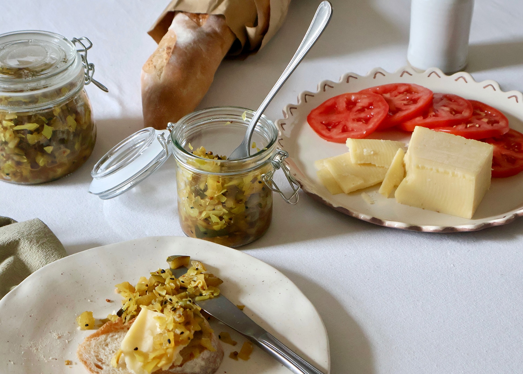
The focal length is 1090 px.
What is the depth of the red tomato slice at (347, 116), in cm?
109.8
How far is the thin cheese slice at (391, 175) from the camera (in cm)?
101.3
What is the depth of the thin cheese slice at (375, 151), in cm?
102.5
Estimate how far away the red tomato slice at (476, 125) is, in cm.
107.0
